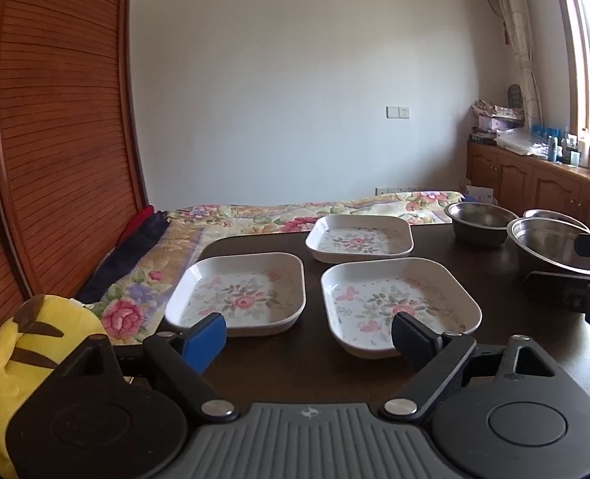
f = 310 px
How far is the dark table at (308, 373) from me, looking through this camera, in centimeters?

24.0 centimeters.

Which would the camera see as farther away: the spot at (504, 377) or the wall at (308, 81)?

The wall at (308, 81).

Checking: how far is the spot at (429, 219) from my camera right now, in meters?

1.267 meters.

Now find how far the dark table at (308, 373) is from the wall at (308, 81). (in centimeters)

207.7 centimeters.

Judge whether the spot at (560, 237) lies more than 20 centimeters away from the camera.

Yep.

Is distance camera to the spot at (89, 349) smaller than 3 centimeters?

Nope.

